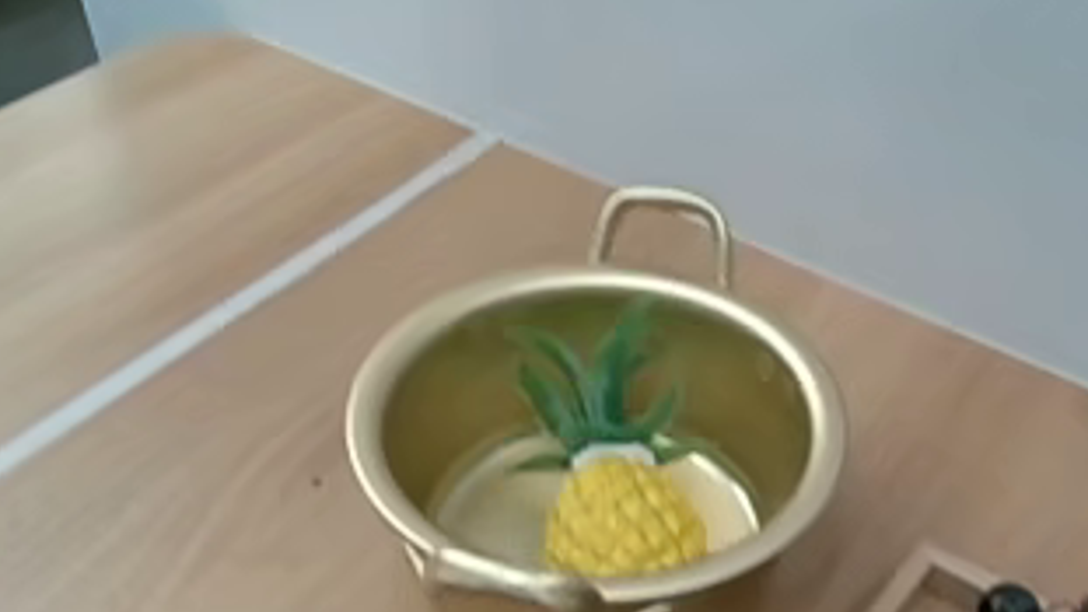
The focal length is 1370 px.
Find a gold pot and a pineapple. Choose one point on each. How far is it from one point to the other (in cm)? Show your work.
Gold pot: pixel (442, 428), depth ≈ 50.2 cm
Pineapple: pixel (620, 522), depth ≈ 43.6 cm
Offset across the image ≈ 7.5 cm
Depth offset = 50.2 - 43.6 = 6.6 cm
Total distance = √(offset across the image² + depth offset²) = √(7.5² + 6.6²) = 10.0 cm
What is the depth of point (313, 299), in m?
0.607
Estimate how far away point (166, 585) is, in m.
0.484
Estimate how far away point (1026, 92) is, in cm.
52.6
